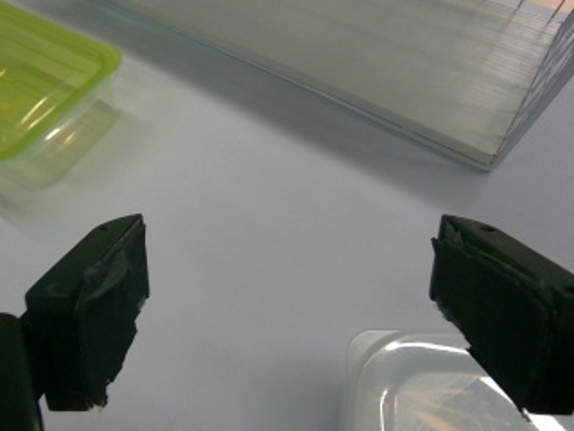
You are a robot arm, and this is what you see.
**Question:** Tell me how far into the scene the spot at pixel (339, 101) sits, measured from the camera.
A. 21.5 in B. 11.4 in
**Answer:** B

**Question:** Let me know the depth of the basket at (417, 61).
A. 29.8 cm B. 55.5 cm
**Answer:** A

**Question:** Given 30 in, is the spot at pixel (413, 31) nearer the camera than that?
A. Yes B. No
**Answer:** A

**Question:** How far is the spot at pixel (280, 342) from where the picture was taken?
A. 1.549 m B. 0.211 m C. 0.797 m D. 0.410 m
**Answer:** B

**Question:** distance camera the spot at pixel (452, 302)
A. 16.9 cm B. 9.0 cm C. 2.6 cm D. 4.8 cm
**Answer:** B

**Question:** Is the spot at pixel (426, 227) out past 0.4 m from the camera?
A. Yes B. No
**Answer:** B

